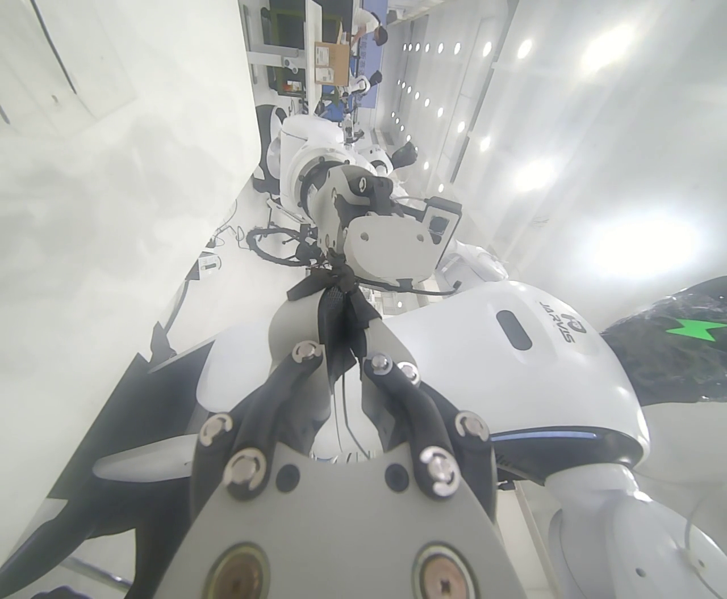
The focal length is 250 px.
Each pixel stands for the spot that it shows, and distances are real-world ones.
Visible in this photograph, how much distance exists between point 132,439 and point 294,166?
67.8 centimetres

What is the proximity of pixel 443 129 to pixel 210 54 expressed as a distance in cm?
645.0

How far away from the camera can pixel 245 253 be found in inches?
93.01

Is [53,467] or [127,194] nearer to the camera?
[53,467]

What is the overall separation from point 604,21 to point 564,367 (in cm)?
554.3

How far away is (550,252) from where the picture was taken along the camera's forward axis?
13.236 ft

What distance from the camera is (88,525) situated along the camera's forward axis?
560 millimetres

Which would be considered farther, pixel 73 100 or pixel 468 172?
pixel 468 172

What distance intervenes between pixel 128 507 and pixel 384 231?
873mm

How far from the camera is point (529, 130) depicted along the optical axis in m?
4.14

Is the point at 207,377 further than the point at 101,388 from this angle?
Yes

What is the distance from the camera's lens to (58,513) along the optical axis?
502 millimetres

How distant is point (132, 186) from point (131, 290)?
11.0 cm

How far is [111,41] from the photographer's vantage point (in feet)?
0.78

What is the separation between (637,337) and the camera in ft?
1.36

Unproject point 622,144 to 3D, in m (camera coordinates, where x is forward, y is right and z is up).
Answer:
(3.242, 3.501, 1.958)

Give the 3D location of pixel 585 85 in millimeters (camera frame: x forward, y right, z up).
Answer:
(3483, 3245, 2917)

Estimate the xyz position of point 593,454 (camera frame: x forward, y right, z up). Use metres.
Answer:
(0.304, 0.293, -0.188)

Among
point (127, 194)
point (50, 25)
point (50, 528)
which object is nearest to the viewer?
point (50, 25)

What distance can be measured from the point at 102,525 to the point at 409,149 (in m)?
2.88

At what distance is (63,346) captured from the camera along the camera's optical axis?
0.21 metres

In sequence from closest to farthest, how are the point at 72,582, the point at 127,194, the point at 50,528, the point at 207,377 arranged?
the point at 127,194, the point at 207,377, the point at 50,528, the point at 72,582

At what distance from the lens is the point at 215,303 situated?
183.5 centimetres
